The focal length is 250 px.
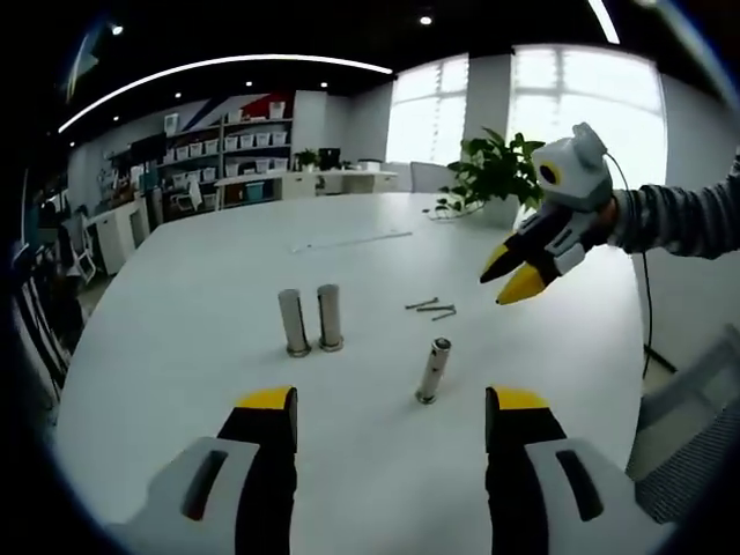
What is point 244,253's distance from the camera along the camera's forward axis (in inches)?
16.69

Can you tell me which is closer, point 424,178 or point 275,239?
point 275,239

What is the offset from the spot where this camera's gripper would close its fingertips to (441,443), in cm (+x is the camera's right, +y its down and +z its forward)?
(3.7, 6.1, 3.6)

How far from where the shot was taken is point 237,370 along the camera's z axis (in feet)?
0.623

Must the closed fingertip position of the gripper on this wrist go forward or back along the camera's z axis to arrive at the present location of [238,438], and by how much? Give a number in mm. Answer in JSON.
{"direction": "back", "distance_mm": 57}

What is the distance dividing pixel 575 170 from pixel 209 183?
17.333 ft

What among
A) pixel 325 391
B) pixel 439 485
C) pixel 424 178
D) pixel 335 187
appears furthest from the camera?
pixel 335 187

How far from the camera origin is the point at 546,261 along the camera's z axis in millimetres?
192

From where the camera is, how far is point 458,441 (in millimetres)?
153

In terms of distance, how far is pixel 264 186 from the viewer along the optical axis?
13.050 ft

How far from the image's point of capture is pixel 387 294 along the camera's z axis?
33.6 centimetres

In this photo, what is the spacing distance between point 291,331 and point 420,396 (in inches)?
4.92

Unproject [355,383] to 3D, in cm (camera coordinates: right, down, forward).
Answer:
(-2.7, 8.7, 20.0)

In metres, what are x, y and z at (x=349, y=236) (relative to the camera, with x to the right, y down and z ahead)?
(-0.084, -0.107, 0.547)

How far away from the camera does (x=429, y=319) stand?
29.1cm

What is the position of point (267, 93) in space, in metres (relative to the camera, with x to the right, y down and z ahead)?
(-2.561, -4.100, 3.609)

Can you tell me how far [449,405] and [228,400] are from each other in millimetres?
189

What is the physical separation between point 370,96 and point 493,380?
574.7 cm

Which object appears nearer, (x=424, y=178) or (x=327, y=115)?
(x=424, y=178)

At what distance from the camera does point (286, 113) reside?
398.4 cm

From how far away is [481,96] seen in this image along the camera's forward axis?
7.172ft

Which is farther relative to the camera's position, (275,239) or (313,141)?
(313,141)

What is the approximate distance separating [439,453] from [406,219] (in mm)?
675

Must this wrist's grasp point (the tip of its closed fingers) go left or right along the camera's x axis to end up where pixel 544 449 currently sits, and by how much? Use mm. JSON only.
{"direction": "right", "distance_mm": 47}

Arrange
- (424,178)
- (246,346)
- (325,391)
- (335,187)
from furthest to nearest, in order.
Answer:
(335,187), (424,178), (246,346), (325,391)

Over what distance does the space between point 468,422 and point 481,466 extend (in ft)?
0.137

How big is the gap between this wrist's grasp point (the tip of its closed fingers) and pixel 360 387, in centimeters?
9.0
